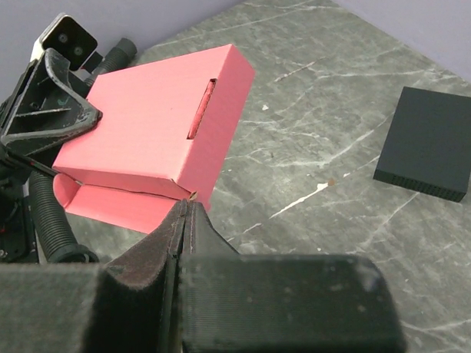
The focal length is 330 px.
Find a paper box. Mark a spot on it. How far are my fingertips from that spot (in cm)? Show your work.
Where the fingertips would meet: at (189, 209), depth ≈ 14.9 cm
Paper box: at (143, 163), depth ≈ 17.1 cm
Forward = object depth - fingertip depth = 17.1 - 14.9 = 2.2 cm
Right of the fingertips ≈ -2.5 cm
Down from the fingertips ≈ -2.1 cm
Distance = √(forward² + right² + down²) = √(2.2² + (-2.5)² + (-2.1)²) = 3.9 cm
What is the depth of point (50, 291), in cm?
3.1
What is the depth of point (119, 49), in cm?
71.5
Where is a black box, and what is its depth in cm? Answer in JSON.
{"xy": [428, 150], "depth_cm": 42.8}
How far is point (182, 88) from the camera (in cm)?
17.9
